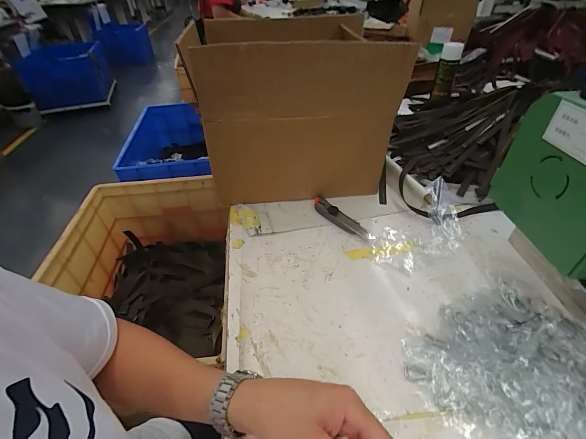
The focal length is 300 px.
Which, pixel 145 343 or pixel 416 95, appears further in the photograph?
pixel 416 95

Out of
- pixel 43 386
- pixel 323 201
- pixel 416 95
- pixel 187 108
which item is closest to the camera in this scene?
pixel 43 386

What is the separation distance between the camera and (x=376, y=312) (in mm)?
458

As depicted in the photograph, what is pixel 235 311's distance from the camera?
0.471 m

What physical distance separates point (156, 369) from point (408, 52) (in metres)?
0.563

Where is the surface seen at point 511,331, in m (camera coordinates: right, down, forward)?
(0.297, 0.152, 0.409)

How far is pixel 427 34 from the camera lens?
1.444 meters

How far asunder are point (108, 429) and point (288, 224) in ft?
1.429

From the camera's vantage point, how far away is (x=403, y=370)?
0.394 meters

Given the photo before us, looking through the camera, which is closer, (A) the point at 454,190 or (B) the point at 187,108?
(A) the point at 454,190

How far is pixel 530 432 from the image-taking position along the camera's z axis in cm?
33.2

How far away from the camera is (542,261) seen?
51.0cm

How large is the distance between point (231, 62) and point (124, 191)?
1103mm

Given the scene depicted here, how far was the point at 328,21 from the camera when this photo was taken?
0.637 metres

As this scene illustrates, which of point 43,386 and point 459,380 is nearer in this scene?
point 43,386

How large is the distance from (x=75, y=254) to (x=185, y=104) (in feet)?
4.010

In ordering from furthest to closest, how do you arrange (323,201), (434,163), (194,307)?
(194,307) > (434,163) > (323,201)

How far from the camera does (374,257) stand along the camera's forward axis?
54.5 centimetres

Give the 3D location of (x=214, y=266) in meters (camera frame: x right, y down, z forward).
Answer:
(-0.364, 0.220, 1.403)

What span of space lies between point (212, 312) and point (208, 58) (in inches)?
38.79

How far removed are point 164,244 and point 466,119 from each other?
1394mm

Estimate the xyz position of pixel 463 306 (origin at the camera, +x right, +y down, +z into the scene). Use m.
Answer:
(0.258, 0.131, 0.455)

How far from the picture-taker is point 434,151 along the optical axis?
792 mm
